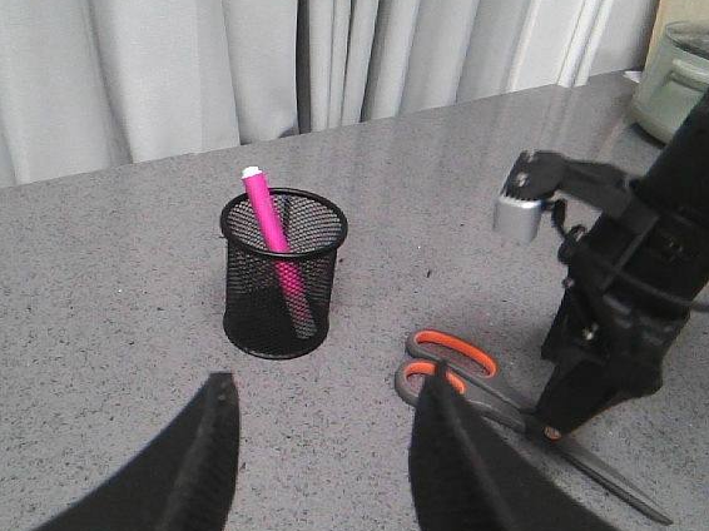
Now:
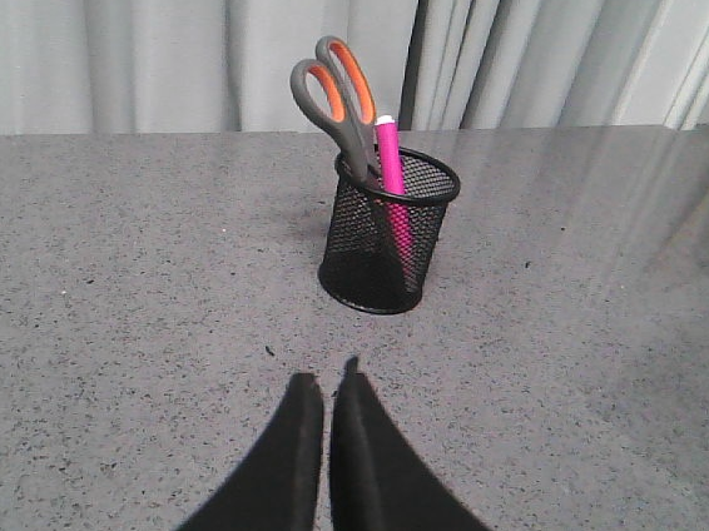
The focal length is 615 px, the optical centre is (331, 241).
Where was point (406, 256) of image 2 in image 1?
[301, 306]
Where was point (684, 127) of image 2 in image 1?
[577, 83]
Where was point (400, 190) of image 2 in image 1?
[285, 248]
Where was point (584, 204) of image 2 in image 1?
[482, 192]
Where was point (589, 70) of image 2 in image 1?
[480, 42]
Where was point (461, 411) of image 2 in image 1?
[368, 458]
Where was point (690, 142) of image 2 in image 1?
[583, 99]
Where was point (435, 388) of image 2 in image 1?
[342, 437]
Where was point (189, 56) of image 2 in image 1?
[59, 100]
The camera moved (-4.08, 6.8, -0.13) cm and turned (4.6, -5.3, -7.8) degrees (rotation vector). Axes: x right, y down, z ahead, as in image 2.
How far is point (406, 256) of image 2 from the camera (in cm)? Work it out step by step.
Same point in image 1: (301, 306)
Lens distortion: small
Without the rotation = (301, 306) rotated by (-4.6, 5.3, 7.8) degrees = (346, 355)
Shift in y = 355 − 256 = 99 px
Pixels from centre = 355 − 241 = 114 px
Depth = (focal length × move down − pixels from centre × move ahead) ÷ shift = (615 × 6.8 − 114 × (-0.13)) ÷ 99 = (4182 − (-14.82)) ÷ 99 = 4196.82 ÷ 99 = 42.4 cm
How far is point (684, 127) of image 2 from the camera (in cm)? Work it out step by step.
Same point in image 1: (577, 83)
Lens distortion: small
Without the rotation = (577, 83) rotated by (-4.6, 5.3, 7.8) degrees = (658, 168)
Shift in y = 168 − 127 = 41 px
Pixels from centre = 168 − 241 = -73 px
Depth = (focal length × move down − pixels from centre × move ahead) ÷ shift = (615 × 6.8 − (-73) × (-0.13)) ÷ 41 = (4182 − 9.49) ÷ 41 = 4172.51 ÷ 41 = 101.8 cm
